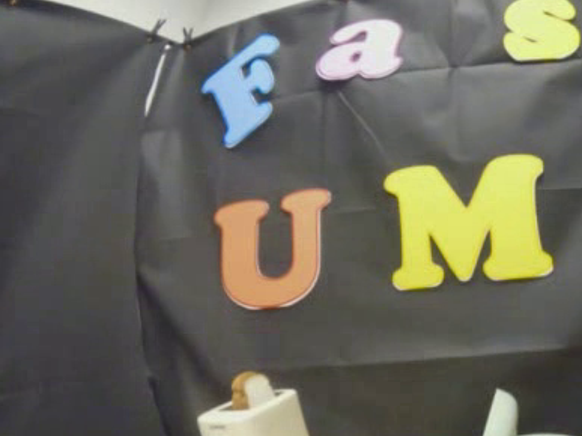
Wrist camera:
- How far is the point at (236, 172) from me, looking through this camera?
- Approximately 1319 mm
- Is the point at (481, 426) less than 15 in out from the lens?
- No
